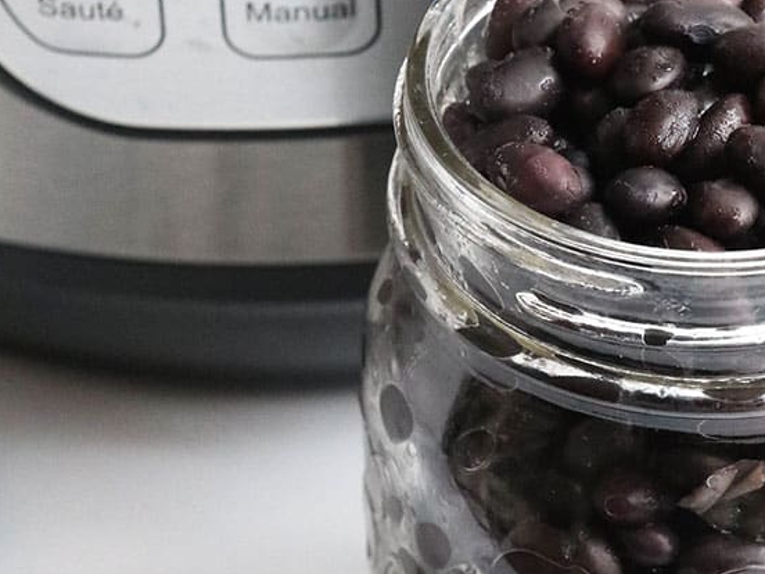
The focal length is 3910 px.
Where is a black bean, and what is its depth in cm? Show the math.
Location: (690, 22)
Endpoints: (639, 25), (747, 21)
Span in the image = sqrt((747 - 639)**2 + (25 - 21)**2) = 108 px
True span ~ 1.3 cm
Depth = focal length * true span / span in the image = 3910 * 1.3 / 108 = 47.1 cm
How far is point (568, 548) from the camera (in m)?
0.46
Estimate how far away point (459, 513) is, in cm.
47.0
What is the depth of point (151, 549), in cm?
56.8
